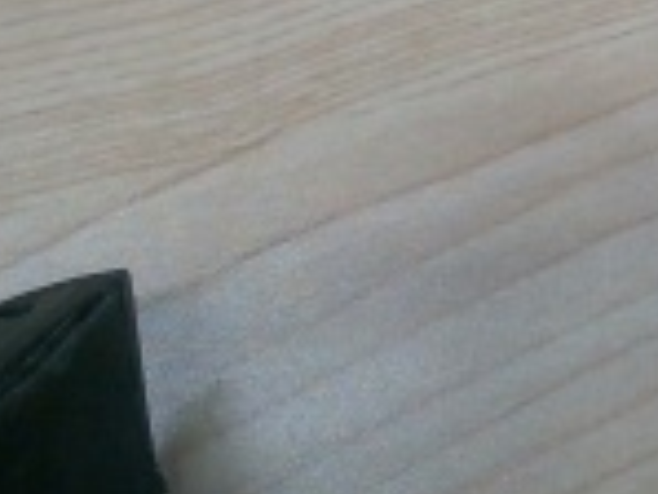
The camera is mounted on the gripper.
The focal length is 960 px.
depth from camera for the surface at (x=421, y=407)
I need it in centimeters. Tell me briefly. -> 10.4 cm from the camera.
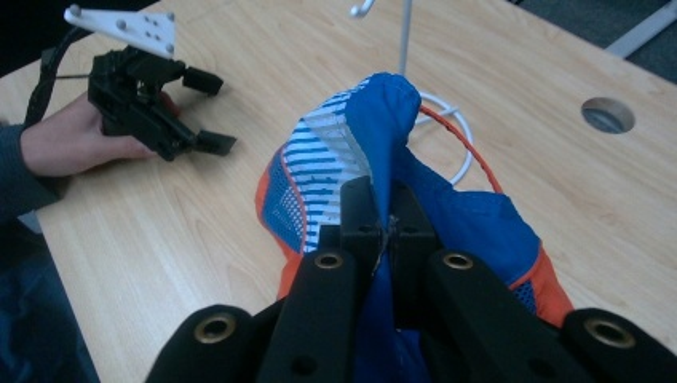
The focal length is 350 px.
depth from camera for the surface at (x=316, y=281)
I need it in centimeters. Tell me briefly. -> 6.5 cm from the camera.
